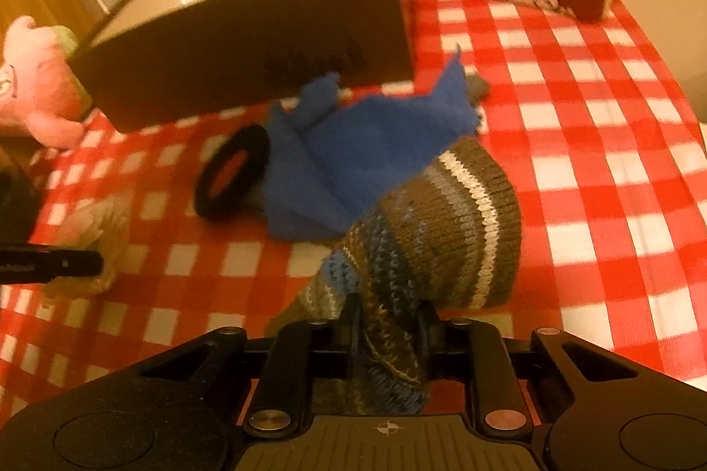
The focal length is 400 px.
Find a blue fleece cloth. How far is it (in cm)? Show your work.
Pixel: (335, 160)
Edge pixels: (267, 166), (474, 132)
Apparent size = sqrt((474 - 267)**2 + (166 - 132)**2) = 210 px
True size ~ 13.9 cm
Distance = focal length * true size / apparent size = 400 * 13.9 / 210 = 26.5 cm
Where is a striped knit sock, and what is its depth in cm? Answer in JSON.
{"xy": [440, 240], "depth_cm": 12.6}
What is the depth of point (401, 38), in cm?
29.4
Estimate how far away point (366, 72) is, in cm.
32.4
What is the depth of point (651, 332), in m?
0.179
